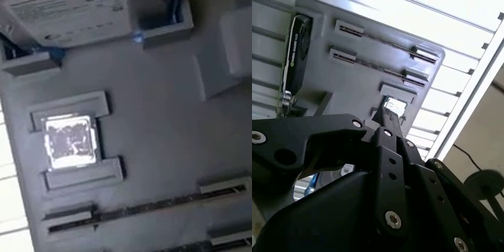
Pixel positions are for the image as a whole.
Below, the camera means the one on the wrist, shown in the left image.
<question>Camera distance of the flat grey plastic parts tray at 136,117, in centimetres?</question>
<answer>33.2</answer>
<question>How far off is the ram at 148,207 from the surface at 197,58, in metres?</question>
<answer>0.109</answer>
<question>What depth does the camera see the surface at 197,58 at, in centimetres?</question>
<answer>33.1</answer>
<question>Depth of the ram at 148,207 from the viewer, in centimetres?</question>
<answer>33.1</answer>
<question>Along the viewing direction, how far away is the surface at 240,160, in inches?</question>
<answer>13.0</answer>
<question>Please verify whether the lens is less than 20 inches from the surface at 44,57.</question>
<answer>yep</answer>
